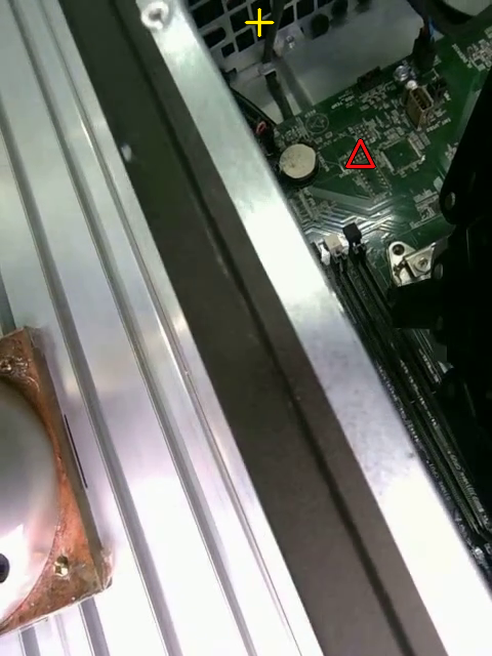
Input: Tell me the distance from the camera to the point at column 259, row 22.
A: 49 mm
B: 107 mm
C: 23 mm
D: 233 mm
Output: D
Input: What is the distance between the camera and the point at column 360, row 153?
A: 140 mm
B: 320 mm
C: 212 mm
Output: C
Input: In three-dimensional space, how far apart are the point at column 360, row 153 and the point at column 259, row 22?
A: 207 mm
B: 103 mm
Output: B
